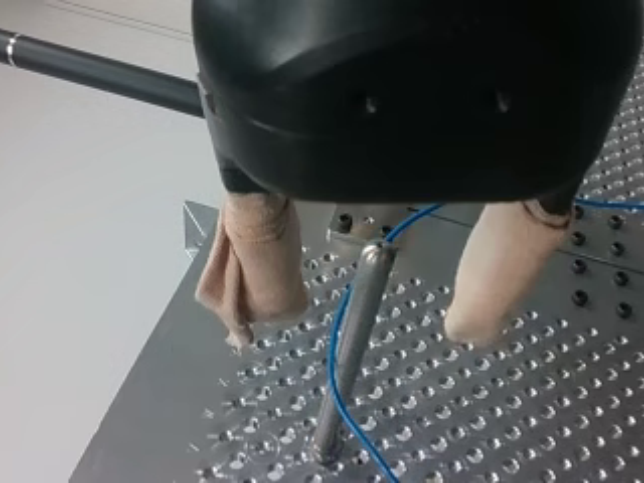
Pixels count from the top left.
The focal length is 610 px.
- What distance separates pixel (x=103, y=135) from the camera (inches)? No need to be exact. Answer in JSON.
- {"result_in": 61}
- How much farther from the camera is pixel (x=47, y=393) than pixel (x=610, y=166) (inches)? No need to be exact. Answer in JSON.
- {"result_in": 22}
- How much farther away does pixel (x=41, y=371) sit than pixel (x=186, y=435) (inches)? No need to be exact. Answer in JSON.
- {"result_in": 31}
